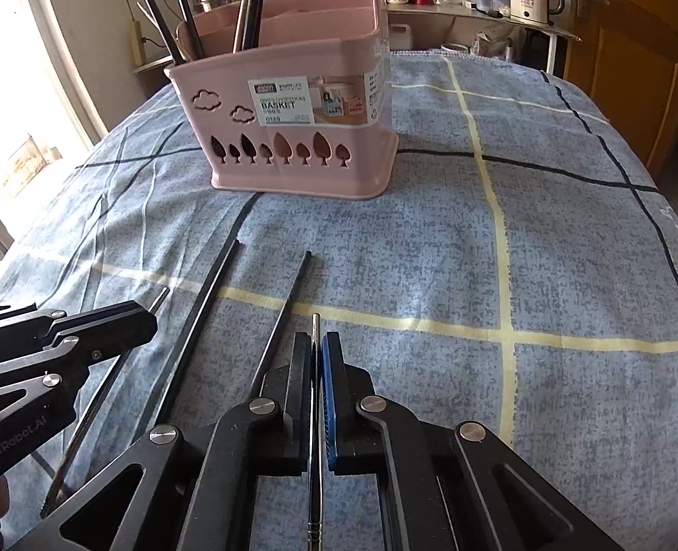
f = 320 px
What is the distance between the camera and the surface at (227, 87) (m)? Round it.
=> Maybe 0.17 meters.
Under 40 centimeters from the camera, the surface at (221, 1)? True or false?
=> false
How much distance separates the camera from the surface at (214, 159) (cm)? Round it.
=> Looks like 23 centimeters.
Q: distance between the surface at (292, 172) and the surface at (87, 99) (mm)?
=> It's about 1354 millimeters.
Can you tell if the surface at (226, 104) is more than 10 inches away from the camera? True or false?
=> false
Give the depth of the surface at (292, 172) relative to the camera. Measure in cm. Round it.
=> Estimated at 22 centimeters.
